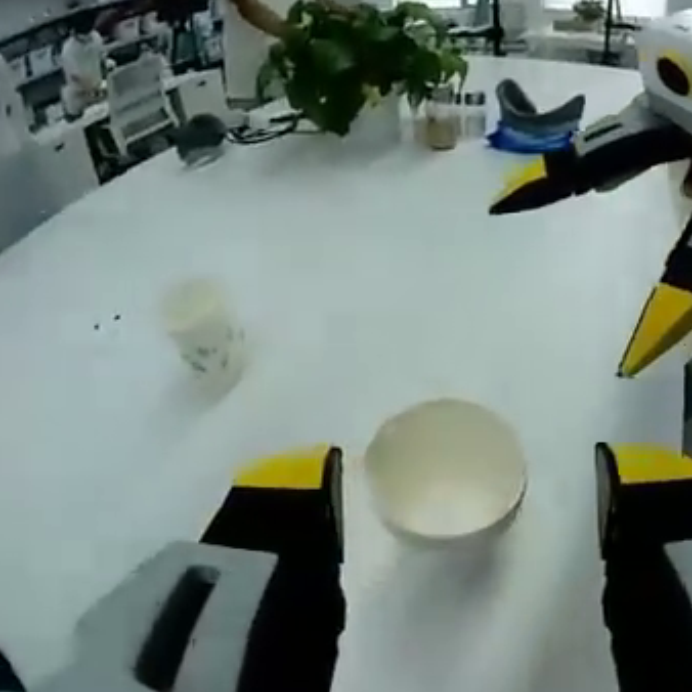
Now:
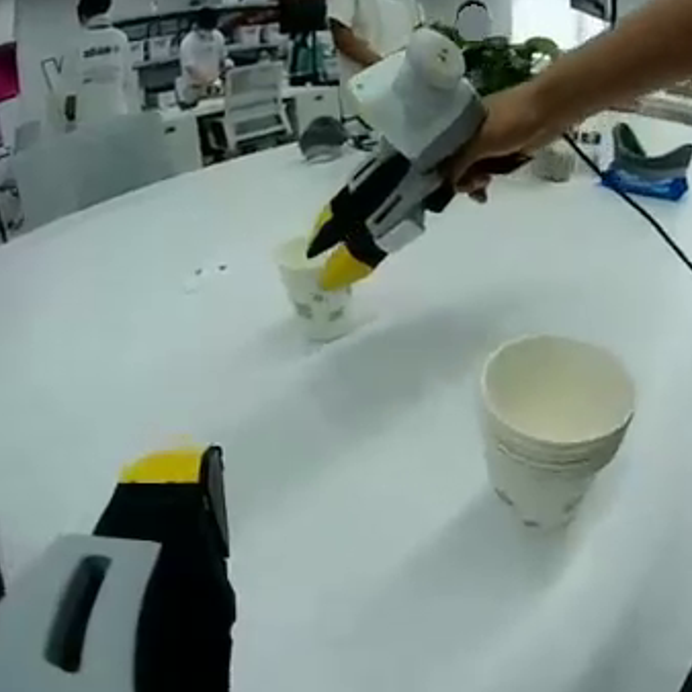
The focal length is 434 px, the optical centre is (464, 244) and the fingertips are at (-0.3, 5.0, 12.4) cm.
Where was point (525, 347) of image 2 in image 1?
[406, 421]
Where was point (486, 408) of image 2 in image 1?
[371, 503]
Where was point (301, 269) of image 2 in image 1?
[181, 328]
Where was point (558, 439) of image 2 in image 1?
[452, 532]
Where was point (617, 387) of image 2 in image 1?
[506, 459]
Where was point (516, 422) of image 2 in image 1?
[408, 520]
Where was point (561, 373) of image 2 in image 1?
[447, 452]
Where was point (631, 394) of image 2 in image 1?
[522, 464]
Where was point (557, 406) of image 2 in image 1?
[447, 492]
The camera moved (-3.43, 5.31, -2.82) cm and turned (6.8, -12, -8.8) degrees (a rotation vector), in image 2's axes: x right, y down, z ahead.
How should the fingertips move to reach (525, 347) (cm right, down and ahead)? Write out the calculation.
In image 1: (406, 421)
Lens distortion: small
With the camera's turn undone = (406, 421) rotated by (-6.8, 12, 8.8) degrees = (465, 477)
Disparity in y = 477 - 347 = 130 px
Pixels from centre = 477 - 244 = 233 px
Depth = (focal length · move down - pixels from centre · move ahead) / disparity = (434 · 5.31 - 233 · (-2.82)) / 130 = (2304.54 - (-657.06)) / 130 = 2961.6 / 130 = 22.8 cm
Right of the camera ≈ 3.3 cm
Down from the camera ≈ 5.6 cm
From the fingertips = (right, down, depth) - fingertips = (3.3, 5.6, 22.8) - (-0.3, 5.0, 12.4) = (3.6, 0.6, 10.4) cm
Between the fingers? no
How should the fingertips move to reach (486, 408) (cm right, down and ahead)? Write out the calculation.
In image 1: (371, 503)
Lens distortion: too large to triangulate
Depth ≈ 18.3 cm
Right of the camera ≈ 1.0 cm
Down from the camera ≈ 7.3 cm
From the fingertips = (right, down, depth) - fingertips = (1.0, 7.3, 18.3) - (-0.3, 5.0, 12.4) = (1.3, 2.3, 5.9) cm
Between the fingers? no
